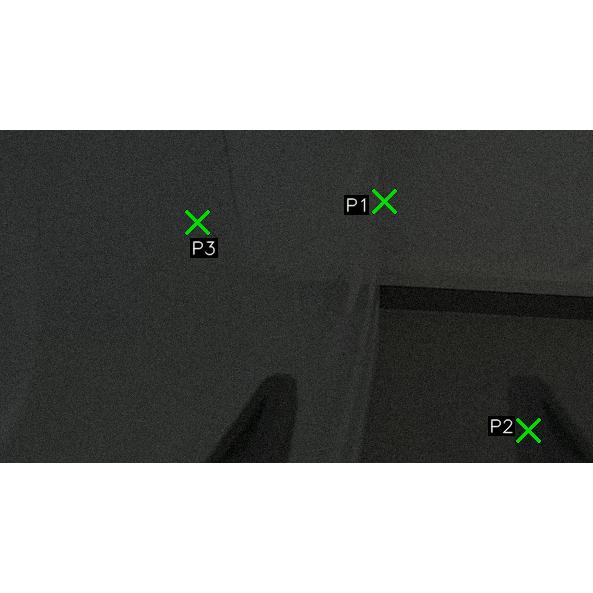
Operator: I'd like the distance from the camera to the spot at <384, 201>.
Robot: 806 mm
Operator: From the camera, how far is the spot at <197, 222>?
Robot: 181 mm
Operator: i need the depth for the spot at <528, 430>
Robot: 89 mm
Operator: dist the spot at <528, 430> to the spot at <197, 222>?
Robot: 125 mm
